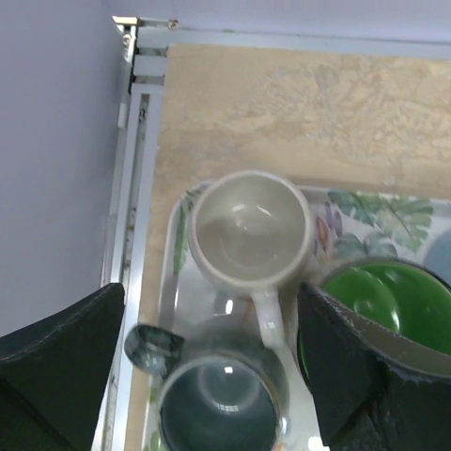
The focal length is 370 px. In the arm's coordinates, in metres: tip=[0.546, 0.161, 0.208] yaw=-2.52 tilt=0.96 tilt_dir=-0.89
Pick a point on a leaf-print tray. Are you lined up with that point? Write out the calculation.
Leaf-print tray: pixel (358, 225)
Where the gripper would land if lowered straight down: (227, 284)
Error right in the picture ≈ 0.109 m
Error up in the picture ≈ 0.050 m
Picture right, in the arm's axes = (cos(yaw), sin(yaw)) = (cos(-2.52), sin(-2.52)) = (-0.813, -0.582)
Picture up, in the arm's axes = (-sin(yaw), cos(yaw)) = (0.582, -0.813)
Move = error right · picture right + error up · picture up = 0.109 · (-0.813, -0.582) + 0.050 · (0.582, -0.813) = (-0.060, -0.104) m
New position = tip + move = (0.546, 0.161) + (-0.060, -0.104) = (0.486, 0.057) m
Distance to move = √((-0.060)² + (-0.104)²) = 0.120 m
Lined up (within 0.02 m)? 0.120 ≥ 0.02, so no
